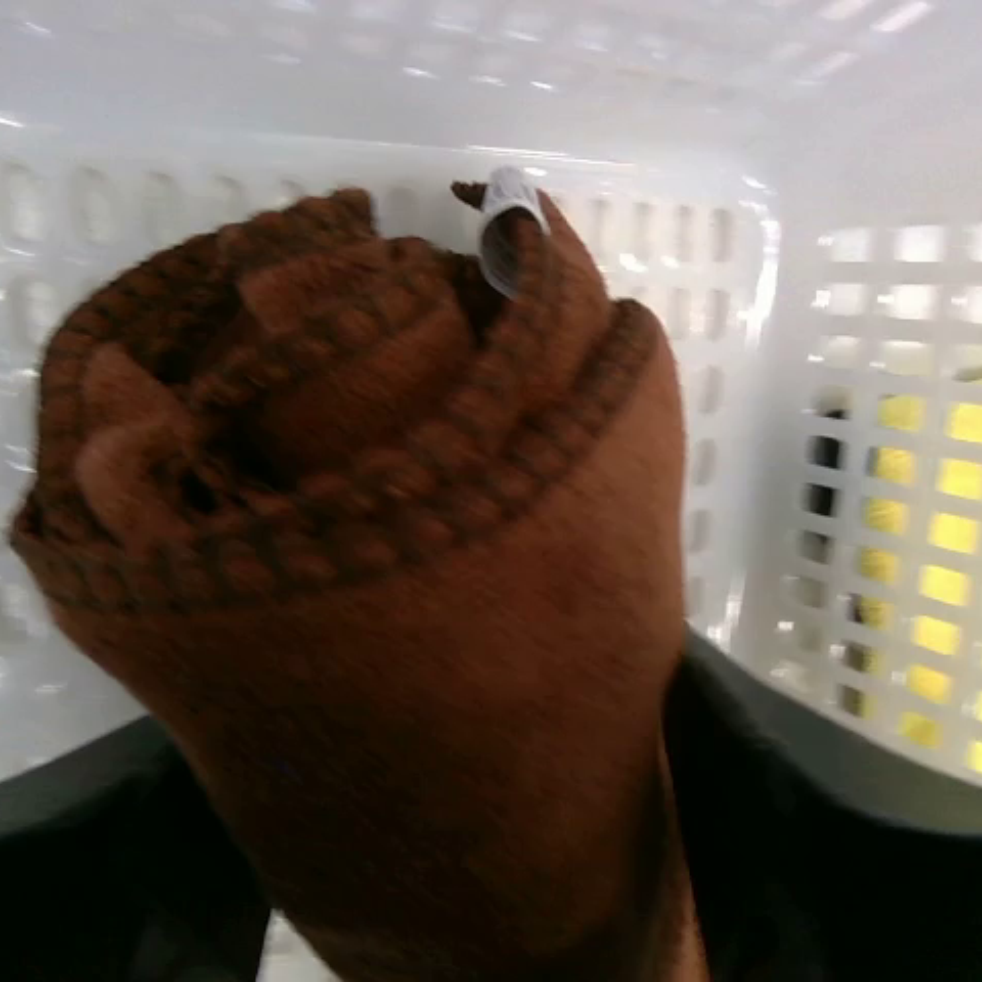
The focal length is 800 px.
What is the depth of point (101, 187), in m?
0.118
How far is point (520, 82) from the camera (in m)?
0.126
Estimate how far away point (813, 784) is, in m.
0.074
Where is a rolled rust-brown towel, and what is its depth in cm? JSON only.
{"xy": [375, 573], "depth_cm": 7.3}
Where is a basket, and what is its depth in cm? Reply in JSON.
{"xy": [927, 123], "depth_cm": 12.6}
